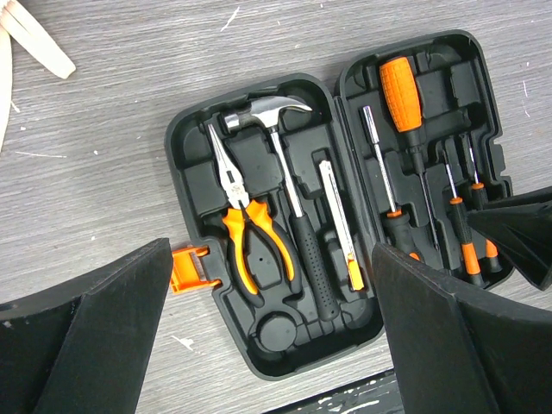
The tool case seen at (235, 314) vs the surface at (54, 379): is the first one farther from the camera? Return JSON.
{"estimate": true}
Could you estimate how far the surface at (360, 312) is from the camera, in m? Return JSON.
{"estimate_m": 0.339}
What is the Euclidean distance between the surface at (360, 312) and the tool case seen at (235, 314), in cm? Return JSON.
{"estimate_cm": 13.0}
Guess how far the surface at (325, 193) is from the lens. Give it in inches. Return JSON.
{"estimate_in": 11.7}
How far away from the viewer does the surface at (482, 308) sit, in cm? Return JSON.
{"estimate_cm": 7.5}
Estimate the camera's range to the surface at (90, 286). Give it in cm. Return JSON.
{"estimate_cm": 8.9}
